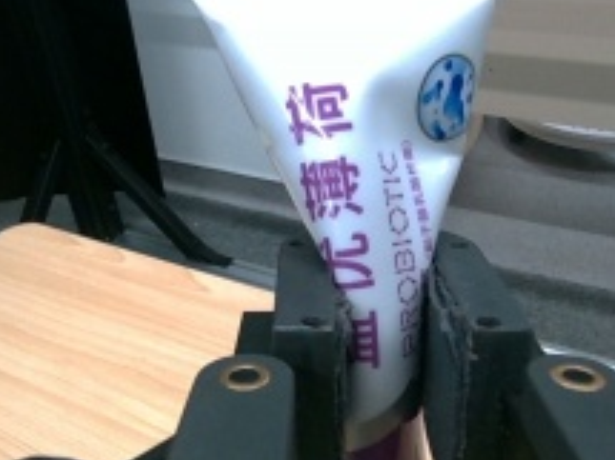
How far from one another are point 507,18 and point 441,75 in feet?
4.033

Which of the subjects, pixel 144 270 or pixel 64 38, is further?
pixel 64 38

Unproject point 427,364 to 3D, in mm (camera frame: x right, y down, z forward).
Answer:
(18, 20, 92)

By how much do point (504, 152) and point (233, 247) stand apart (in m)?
0.858

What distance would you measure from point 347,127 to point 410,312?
28 mm

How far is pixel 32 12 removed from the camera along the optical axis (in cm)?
122.0

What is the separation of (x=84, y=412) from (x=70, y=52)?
112.4 cm

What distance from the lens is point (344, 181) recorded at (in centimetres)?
8.3

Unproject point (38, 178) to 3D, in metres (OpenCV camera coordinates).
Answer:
(-0.627, -0.120, 1.463)

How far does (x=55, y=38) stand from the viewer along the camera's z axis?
1.274 meters

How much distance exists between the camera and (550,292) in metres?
1.321

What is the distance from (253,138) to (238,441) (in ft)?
5.167

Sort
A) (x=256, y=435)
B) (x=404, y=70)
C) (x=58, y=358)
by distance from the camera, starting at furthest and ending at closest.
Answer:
(x=58, y=358), (x=404, y=70), (x=256, y=435)

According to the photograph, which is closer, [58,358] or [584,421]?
[584,421]

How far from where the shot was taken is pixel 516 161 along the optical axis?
178.8 centimetres

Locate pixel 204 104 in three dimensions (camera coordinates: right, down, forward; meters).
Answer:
(-0.265, -0.324, 1.618)

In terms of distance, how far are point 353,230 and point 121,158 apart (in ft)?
5.009

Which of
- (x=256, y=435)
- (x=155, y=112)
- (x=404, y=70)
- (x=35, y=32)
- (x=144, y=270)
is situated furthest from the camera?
(x=155, y=112)

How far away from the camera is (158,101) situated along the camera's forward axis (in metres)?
1.689

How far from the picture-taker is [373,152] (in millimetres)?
83

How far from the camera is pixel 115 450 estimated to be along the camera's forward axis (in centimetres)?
34.0

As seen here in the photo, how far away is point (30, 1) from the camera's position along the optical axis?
1.206 m
